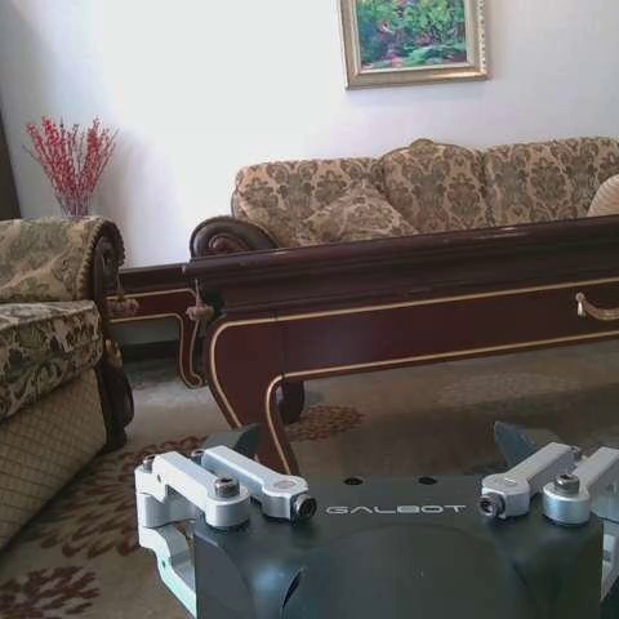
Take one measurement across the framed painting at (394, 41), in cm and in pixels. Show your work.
Physical size ≈ 78.5 cm
Edge pixels: (343, 44), (483, 37)
Size in pixels = √((483 − 343)² + (44 − 37)²) = 140 px
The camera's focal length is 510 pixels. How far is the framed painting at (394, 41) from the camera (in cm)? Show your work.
Depth = focal length × physical size ÷ size in pixels = 510 × 78.5 ÷ 140 = 286.0 cm
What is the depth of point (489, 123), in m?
2.89
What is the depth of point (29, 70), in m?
2.61
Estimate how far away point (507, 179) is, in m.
2.62
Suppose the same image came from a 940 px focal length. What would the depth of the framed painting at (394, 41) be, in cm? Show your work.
Depth = focal length × physical size ÷ size in pixels = 940 × 78.5 ÷ 140 = 527.1 cm
